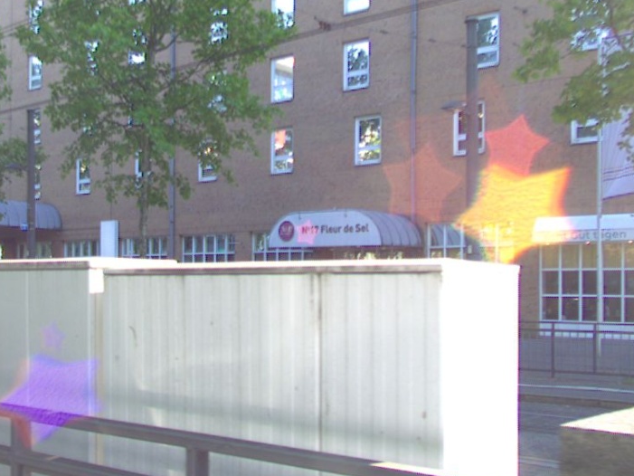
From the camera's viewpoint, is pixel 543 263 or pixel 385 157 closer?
pixel 543 263

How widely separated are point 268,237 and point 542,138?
37.2ft

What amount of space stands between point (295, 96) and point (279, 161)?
8.25ft

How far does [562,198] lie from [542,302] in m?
3.23

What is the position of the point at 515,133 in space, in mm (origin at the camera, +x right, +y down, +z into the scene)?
(6197, -3215, 30495)

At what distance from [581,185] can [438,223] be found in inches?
189

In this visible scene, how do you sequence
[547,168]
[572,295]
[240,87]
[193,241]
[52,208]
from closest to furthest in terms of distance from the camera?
[240,87]
[547,168]
[572,295]
[193,241]
[52,208]

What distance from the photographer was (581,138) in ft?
96.5

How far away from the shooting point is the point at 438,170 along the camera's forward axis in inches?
1255

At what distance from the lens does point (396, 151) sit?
108 ft

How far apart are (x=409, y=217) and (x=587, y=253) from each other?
598 cm

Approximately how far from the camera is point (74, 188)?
140ft

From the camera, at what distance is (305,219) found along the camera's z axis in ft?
103

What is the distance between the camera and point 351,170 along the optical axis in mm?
33838

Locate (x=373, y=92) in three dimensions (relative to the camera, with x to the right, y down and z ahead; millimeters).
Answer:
(1904, -5064, 33441)

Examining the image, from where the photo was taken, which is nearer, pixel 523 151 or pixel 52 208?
pixel 523 151

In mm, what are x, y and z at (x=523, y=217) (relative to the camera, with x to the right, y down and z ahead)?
(6369, -583, 30170)

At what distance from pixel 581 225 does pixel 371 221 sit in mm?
6258

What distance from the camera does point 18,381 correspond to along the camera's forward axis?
14.7m

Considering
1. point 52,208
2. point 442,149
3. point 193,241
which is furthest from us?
point 52,208

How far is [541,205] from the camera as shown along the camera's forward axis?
2985 centimetres

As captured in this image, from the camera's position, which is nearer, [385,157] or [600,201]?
[600,201]

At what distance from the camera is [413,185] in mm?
32284
